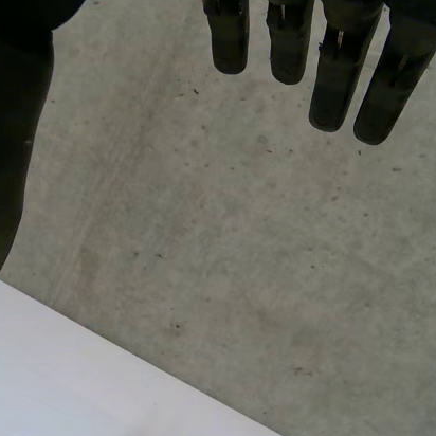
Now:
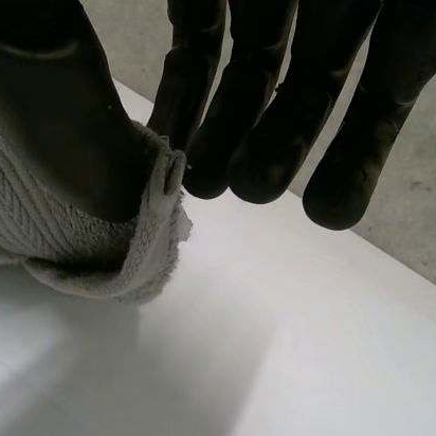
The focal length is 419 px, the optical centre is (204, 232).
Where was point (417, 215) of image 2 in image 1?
[304, 397]
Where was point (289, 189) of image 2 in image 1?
[185, 383]
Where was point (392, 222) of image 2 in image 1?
[283, 406]
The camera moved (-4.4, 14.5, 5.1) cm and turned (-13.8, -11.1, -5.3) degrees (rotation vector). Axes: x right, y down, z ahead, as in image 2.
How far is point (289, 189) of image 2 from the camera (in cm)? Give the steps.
In image 1: (185, 383)
Lens distortion: small
Without the rotation = (185, 383) rotated by (13.8, 11.1, 5.3) degrees = (257, 278)
Parallax in y = 278 - 189 = 89 px
Pixels from centre = 278 - 232 = 46 px
Depth = (focal length * move down - pixels from centre * move ahead) / parallax = (419 * 14.5 - 46 * 5.1) / 89 = (6075.5 - 234.6) / 89 = 5840.9 / 89 = 65.6 cm
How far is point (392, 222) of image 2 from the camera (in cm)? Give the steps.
In image 1: (283, 406)
Lens distortion: small
Without the rotation = (283, 406) rotated by (13.8, 11.1, 5.3) degrees = (351, 312)
Parallax in y = 312 - 222 = 90 px
Pixels from centre = 312 - 232 = 80 px
Depth = (focal length * move down - pixels from centre * move ahead) / parallax = (419 * 14.5 - 80 * 5.1) / 90 = (6075.5 - 408) / 90 = 5667.5 / 90 = 63.0 cm
